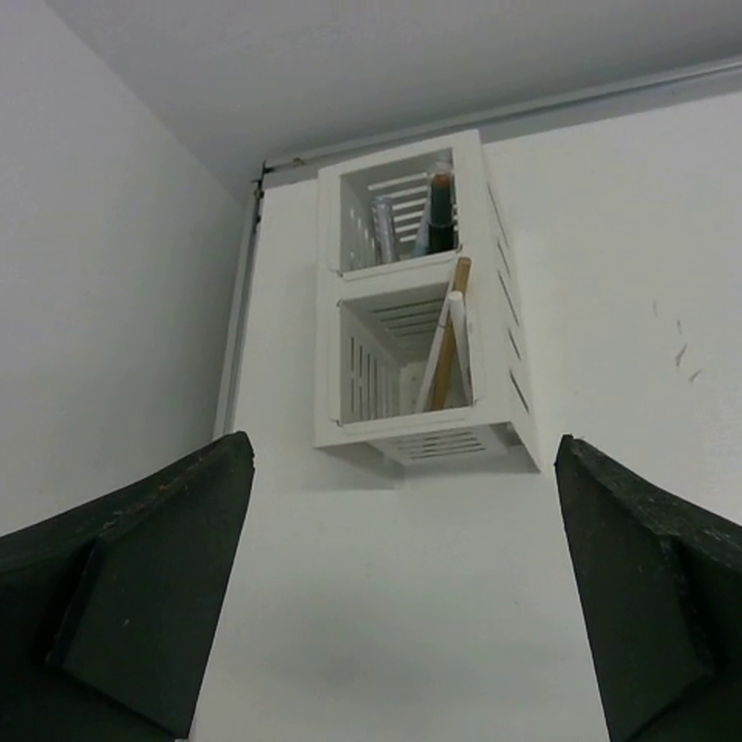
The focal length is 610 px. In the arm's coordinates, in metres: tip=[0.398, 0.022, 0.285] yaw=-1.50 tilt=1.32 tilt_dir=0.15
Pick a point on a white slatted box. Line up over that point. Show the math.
White slatted box: pixel (379, 309)
Where the gripper would land: (548, 574)
Offset right in the picture ≈ -0.071 m
Offset up in the picture ≈ 0.141 m
Picture right, in the arm's axes = (cos(yaw), sin(yaw)) = (cos(-1.50), sin(-1.50)) = (0.071, -0.997)
Picture up, in the arm's axes = (-sin(yaw), cos(yaw)) = (0.997, 0.071)
Move = offset right × picture right + offset up × picture up = -0.071 × (0.071, -0.997) + 0.141 × (0.997, 0.071) = (0.136, 0.081) m
Target = tip + move = (0.398, 0.022) + (0.136, 0.081) = (0.534, 0.103) m
Length of the move = √(0.136² + 0.081²) = 0.158 m
Lined up to begin with (within 0.02 m)? 0.158 ≥ 0.02, so no
